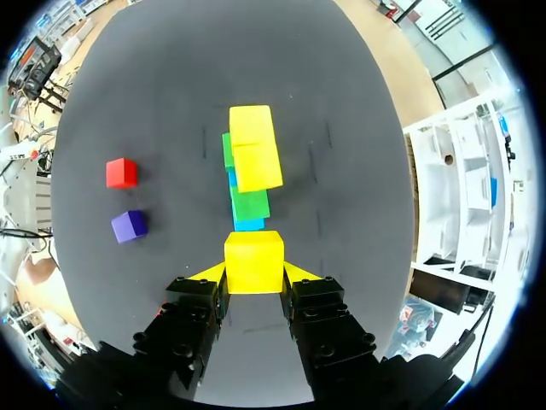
> Which sits in front relative to the camera, the uncovered green cube @ column 249, row 204 or point column 400, row 243?
uncovered green cube @ column 249, row 204
> How far does point column 397, row 116 lie from the point of view of this shot, in millimetres? Just the number.
239
> Along the viewing direction, how far away is point column 212, row 176, in millimetres? Just the number.
199
> Find the depth of point column 245, row 235. Give it in millimetres. Just the number.
100
> the depth at point column 364, row 295, in millimetres? Just the number.
222
> what is distance of point column 247, row 160 to the camera
Give it in millimetres. Just the number.
117
> distance from camera to point column 330, row 123, in millimetres? Just the number.
220
> What's the length of the vector from the uncovered green cube @ column 249, row 204 to point column 397, row 116, in millimetres? Just the number.
320
